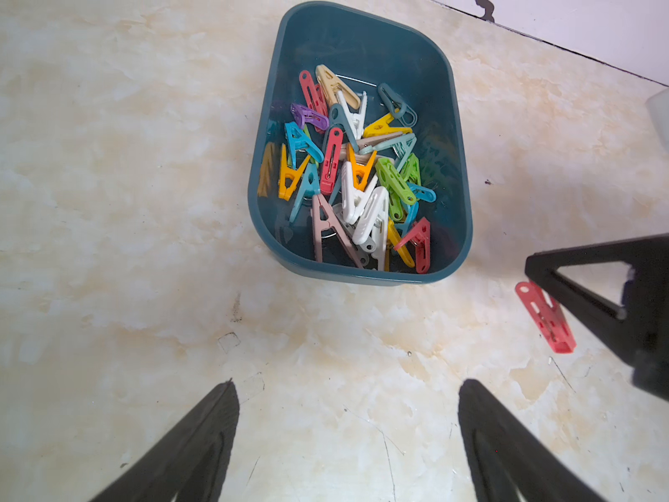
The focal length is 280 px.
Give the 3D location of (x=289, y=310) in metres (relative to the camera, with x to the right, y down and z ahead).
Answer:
(-0.035, 0.044, 0.224)

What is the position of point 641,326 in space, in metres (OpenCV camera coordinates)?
(0.158, 0.036, 0.140)

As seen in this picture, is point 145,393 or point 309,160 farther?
point 309,160

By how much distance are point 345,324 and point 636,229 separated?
1.315 ft

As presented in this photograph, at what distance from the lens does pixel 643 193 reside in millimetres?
373

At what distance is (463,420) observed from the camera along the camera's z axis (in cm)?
9.3

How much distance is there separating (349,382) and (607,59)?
705 mm

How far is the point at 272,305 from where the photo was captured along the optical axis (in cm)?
22.3

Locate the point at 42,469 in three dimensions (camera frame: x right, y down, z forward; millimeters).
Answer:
(-167, 117, 169)

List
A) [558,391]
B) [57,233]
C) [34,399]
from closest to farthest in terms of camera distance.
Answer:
[34,399] → [57,233] → [558,391]

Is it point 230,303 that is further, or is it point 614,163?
point 614,163

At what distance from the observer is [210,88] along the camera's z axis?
274mm

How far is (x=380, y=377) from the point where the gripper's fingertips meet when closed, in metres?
0.138

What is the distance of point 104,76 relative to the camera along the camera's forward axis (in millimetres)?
254

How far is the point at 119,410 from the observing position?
0.184 m

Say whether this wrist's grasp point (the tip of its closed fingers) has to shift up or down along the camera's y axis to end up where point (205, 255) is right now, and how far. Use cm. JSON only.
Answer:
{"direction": "up", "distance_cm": 4.5}

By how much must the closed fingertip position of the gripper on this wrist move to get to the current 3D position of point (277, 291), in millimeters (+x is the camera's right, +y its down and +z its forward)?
(-48, -18, 130)

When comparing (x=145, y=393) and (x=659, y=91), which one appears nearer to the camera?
(x=145, y=393)

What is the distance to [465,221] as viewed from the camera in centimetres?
20.4

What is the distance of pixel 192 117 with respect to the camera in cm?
25.9

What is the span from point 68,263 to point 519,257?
0.391 metres

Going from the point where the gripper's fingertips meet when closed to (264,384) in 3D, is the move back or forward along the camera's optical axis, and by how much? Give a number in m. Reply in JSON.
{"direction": "forward", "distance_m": 0.108}

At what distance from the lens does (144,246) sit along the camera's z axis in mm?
217

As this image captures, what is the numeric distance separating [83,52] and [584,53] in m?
0.736

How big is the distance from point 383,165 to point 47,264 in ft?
0.857

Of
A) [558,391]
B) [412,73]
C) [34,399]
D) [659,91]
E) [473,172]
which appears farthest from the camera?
[659,91]

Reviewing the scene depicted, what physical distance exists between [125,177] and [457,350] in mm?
308
